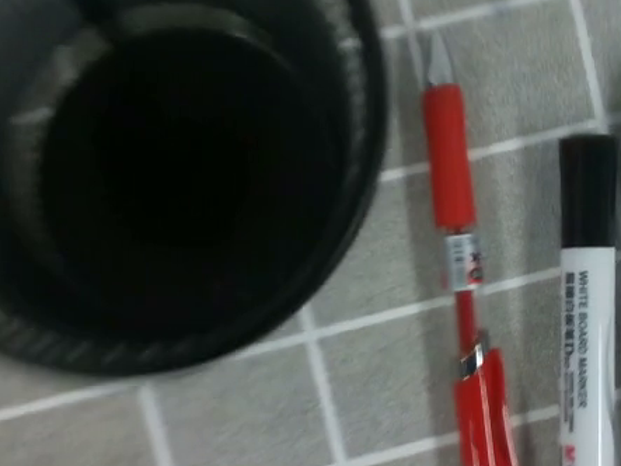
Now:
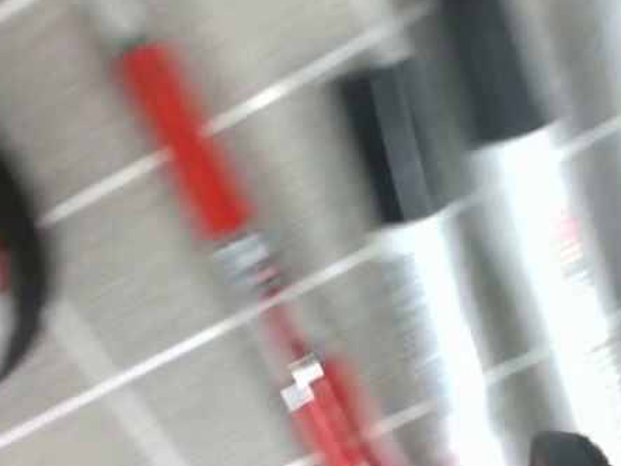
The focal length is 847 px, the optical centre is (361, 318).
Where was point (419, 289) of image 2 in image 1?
[584, 300]
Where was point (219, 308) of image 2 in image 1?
[421, 290]
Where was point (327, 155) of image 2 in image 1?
[529, 197]
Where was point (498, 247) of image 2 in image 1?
out of view
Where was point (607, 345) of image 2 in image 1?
out of view
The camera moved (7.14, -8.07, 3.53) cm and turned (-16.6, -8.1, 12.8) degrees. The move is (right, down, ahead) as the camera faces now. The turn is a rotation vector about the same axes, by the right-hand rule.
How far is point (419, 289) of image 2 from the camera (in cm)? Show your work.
In image 1: (584, 300)
Lens distortion: small
With the camera's turn undone = (584, 300) rotated by (16.6, 8.1, -12.8) degrees = (696, -31)
Shift in y = -31 - 289 = -320 px
Pixels from centre = -31 - 318 = -349 px
Depth = (focal length * move down - pixels from centre * move ahead) / shift = (847 * (-8.07) - (-349) * 3.53) / (-320) = (-6835.29 - (-1231.97)) / (-320) = -5603.32 / (-320) = 17.5 cm
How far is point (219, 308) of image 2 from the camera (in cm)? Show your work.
In image 1: (421, 290)
Lens distortion: small
With the camera's turn undone = (421, 290) rotated by (16.6, 8.1, -12.8) degrees = (513, 5)
Shift in y = 5 - 308 = -303 px
Pixels from centre = 5 - 318 = -313 px
Depth = (focal length * move down - pixels from centre * move ahead) / shift = (847 * (-8.07) - (-313) * 3.53) / (-303) = (-6835.29 - (-1104.89)) / (-303) = -5730.4 / (-303) = 18.9 cm
